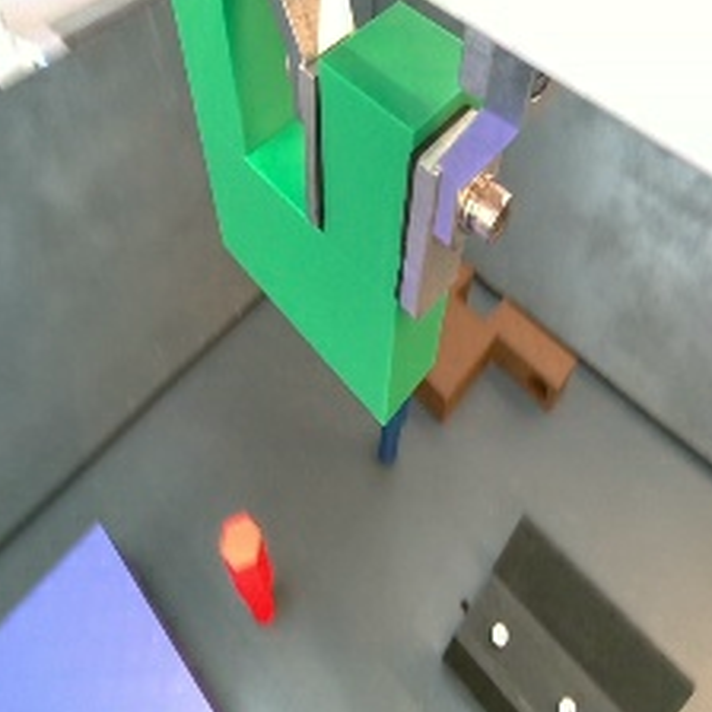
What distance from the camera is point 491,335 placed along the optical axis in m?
0.43

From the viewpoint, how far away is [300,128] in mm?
187

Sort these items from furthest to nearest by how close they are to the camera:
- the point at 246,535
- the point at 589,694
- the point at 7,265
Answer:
the point at 7,265 → the point at 589,694 → the point at 246,535

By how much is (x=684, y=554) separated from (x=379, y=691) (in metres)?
0.24

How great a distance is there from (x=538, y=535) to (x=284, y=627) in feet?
0.59

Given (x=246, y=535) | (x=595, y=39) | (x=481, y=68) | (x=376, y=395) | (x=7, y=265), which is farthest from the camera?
(x=7, y=265)

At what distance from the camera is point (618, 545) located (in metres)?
0.38

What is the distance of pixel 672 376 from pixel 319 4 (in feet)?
1.30

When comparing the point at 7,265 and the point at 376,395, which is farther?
the point at 7,265

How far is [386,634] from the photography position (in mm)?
347

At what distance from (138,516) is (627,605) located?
0.36m

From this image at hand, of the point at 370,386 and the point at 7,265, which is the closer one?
the point at 370,386

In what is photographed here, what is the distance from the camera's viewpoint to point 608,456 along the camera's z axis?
41.2 centimetres

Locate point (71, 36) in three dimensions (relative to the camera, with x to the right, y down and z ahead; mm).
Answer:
(-308, -260, 522)

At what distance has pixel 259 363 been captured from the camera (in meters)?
0.45

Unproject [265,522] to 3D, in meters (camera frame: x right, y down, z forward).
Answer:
(-0.069, 0.095, 0.380)

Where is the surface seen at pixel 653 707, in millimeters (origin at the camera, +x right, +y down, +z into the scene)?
(184, 163, 313)

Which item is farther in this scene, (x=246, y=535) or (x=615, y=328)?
(x=615, y=328)

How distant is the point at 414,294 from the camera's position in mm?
138

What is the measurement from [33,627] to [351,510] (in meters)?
0.21

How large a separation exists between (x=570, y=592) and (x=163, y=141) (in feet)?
1.33

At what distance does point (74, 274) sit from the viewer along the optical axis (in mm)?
380

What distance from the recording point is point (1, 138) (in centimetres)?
34.5
